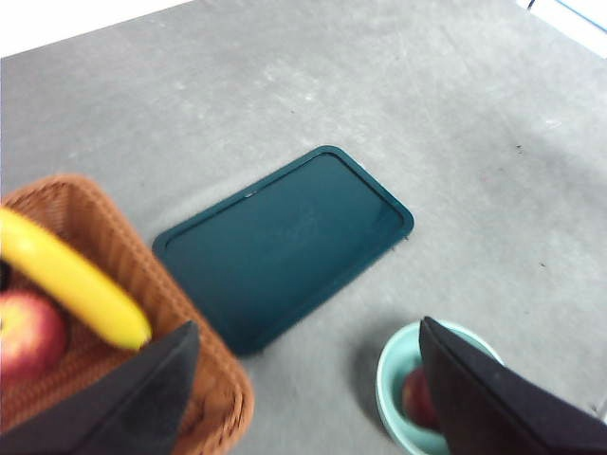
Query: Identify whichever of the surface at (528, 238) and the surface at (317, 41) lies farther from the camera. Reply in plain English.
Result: From the camera's viewpoint, the farther of the surface at (528, 238) and the surface at (317, 41) is the surface at (317, 41).
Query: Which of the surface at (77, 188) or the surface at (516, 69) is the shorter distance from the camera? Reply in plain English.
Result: Of the surface at (77, 188) and the surface at (516, 69), the camera is closer to the surface at (77, 188).
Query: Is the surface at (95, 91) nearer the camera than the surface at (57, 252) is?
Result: No
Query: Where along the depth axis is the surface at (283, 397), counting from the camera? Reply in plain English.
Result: The camera is separated from the surface at (283, 397) by 38.7 centimetres.
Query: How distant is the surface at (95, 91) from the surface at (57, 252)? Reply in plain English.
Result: Taking depth into account, the surface at (57, 252) and the surface at (95, 91) are 28.1 centimetres apart.
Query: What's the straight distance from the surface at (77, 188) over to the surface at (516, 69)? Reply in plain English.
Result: Measured in 3D, the distance from the surface at (77, 188) to the surface at (516, 69) is 69.5 centimetres.
